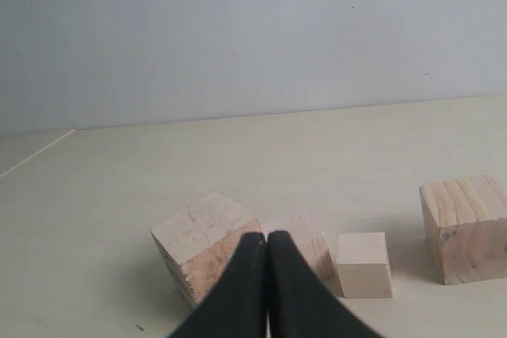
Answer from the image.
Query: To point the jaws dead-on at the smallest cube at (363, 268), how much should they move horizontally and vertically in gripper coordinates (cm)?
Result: right: 8.7, down: 14.2
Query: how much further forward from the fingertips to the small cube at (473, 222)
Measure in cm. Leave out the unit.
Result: 17.6
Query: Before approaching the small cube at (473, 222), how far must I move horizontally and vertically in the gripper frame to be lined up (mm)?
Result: right: 162, down: 92
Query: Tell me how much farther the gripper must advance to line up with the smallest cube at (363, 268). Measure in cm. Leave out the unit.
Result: 18.8
